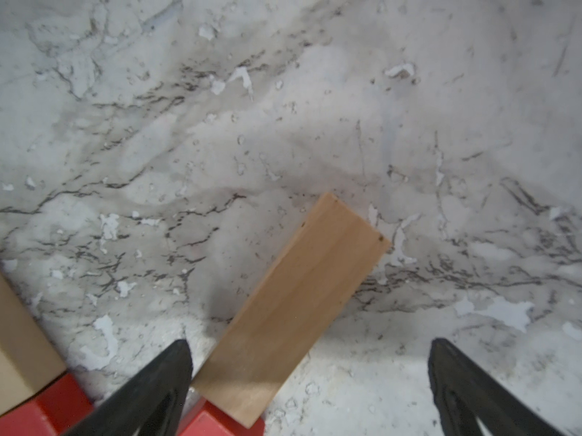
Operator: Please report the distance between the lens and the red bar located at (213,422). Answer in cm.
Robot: approximately 10cm
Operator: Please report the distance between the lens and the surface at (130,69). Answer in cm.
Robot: approximately 10cm
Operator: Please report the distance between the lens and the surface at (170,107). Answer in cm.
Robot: approximately 10cm
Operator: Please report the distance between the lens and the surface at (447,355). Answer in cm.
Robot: approximately 9cm
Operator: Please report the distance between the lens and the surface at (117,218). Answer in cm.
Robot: approximately 11cm
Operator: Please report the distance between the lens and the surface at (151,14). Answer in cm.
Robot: approximately 9cm
